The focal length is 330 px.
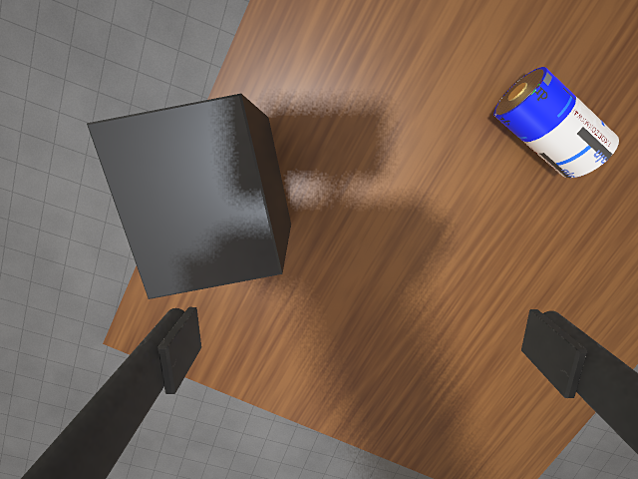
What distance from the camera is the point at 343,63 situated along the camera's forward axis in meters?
0.201

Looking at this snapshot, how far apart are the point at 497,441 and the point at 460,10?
1.061 feet

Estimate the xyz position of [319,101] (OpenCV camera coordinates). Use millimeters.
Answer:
(0, -85, 206)

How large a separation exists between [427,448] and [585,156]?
0.248 metres

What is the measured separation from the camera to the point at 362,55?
7.88 inches

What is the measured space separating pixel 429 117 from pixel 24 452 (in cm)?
39.6

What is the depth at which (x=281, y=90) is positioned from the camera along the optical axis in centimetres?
20.3

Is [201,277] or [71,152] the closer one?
[201,277]

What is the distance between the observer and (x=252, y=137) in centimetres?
12.4

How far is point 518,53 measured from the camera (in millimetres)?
203

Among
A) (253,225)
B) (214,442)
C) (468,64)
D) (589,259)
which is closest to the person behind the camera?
(253,225)

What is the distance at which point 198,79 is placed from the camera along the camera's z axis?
201mm

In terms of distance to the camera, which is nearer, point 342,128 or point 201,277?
point 201,277

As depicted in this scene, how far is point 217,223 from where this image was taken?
0.128 m

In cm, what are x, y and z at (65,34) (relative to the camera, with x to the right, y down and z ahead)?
(-14.6, -11.8, 19.2)

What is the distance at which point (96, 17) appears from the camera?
191 mm

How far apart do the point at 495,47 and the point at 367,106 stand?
0.084 metres
